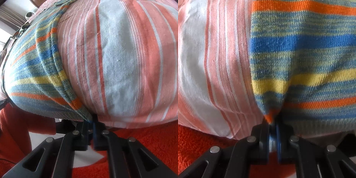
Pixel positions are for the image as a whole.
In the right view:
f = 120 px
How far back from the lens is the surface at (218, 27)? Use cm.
7.6 cm

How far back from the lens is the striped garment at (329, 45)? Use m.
0.066 m

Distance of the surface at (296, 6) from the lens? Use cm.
6.3 cm

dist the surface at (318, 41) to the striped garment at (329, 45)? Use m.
0.008 m

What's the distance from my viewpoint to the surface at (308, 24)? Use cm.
6.5 cm

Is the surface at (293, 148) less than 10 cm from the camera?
yes

